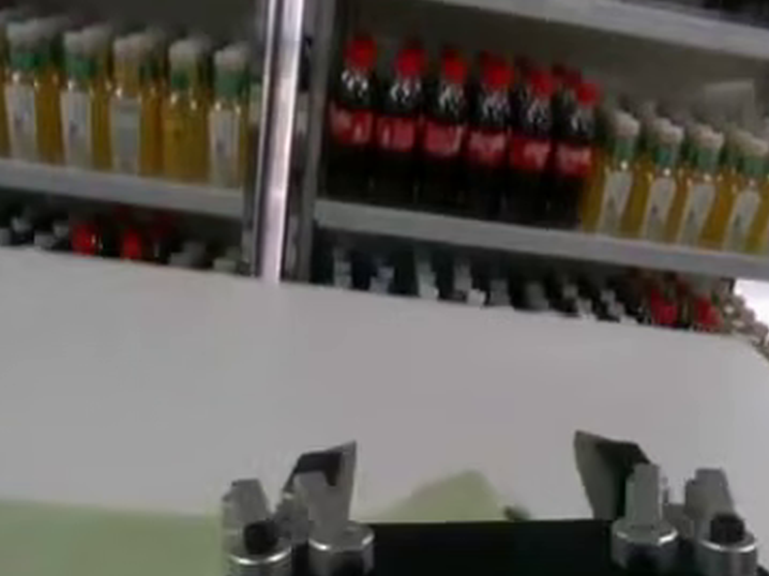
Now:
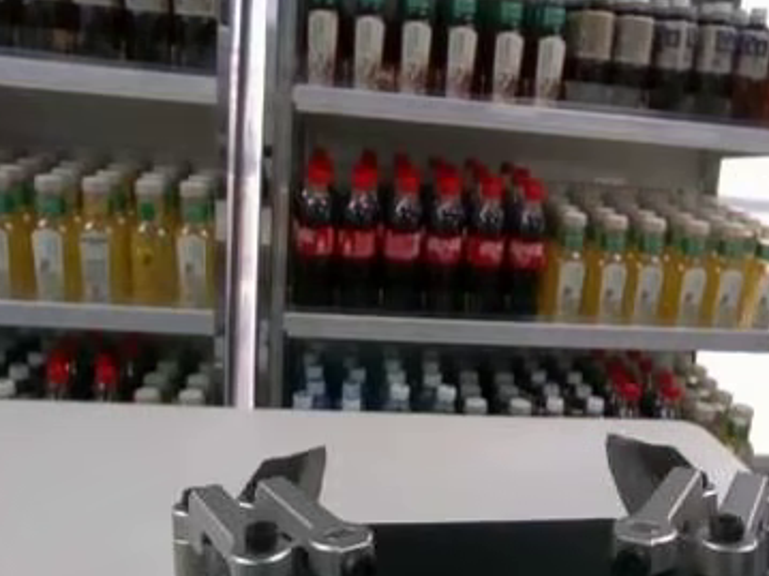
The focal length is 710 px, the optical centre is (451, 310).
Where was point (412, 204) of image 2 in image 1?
[456, 96]
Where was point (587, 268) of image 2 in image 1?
[635, 181]
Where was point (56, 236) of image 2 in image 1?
[85, 100]
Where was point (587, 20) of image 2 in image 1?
out of view
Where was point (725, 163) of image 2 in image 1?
out of view
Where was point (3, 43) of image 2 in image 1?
out of view
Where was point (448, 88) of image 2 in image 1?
out of view
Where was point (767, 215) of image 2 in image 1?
out of view
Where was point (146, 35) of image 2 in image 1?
out of view
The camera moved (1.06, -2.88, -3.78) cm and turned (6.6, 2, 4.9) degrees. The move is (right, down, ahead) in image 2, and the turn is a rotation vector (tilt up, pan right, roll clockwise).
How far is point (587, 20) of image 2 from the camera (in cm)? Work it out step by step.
Match in image 1: out of view, so can't triangulate
Depth ≈ 114.2 cm
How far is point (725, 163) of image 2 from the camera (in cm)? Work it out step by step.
Match in image 1: out of view, so can't triangulate
Depth ≈ 157.2 cm
